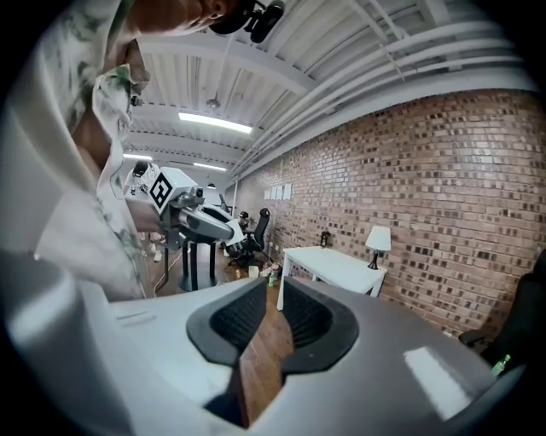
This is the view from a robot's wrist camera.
<question>Which sits in front relative to the camera, the point at <355, 245> or the point at <185, 130>?</question>
<answer>the point at <355, 245></answer>
<question>Of the point at <287, 253> and the point at <307, 139>, which sits deeper in the scene?</question>
<answer>the point at <307, 139></answer>
<question>Who's farther from the camera here, the point at <320, 109> or the point at <225, 235>?</question>
<answer>the point at <320, 109></answer>
<question>I want to know how far the point at <247, 174> is from the camera. (in centimetres)</question>
<answer>449 cm</answer>
<question>how far between the point at <247, 174> and the point at <355, 245>
(in centimetres)</question>
<answer>419 cm</answer>
<question>How much distance lies between the point at <287, 253> and the point at <185, 130>, point to point, in centimetres?</question>
<answer>397 cm</answer>
